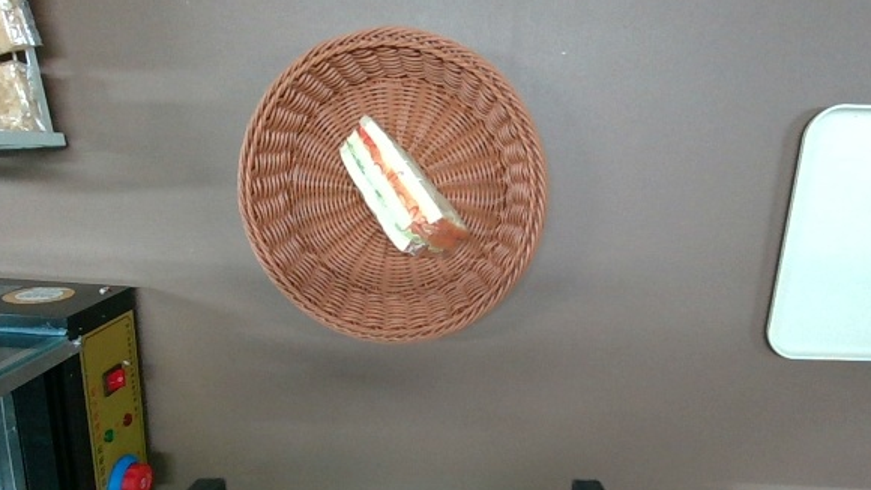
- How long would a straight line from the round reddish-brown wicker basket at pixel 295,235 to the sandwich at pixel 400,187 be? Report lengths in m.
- Taking depth into account, the round reddish-brown wicker basket at pixel 295,235 and the sandwich at pixel 400,187 are 0.155 meters apart.
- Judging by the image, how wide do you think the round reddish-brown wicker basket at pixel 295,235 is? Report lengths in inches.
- To fit around the round reddish-brown wicker basket at pixel 295,235, the fingers should spread 11.4 inches.
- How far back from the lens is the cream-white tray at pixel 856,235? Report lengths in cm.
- The cream-white tray at pixel 856,235 sits 60.2 centimeters from the camera.
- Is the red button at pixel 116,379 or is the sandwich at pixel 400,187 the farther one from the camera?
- From the camera's viewpoint, the farther of the red button at pixel 116,379 and the sandwich at pixel 400,187 is the red button.
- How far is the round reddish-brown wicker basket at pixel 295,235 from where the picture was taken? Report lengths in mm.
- The distance between the lens and the round reddish-brown wicker basket at pixel 295,235 is 601 millimeters.
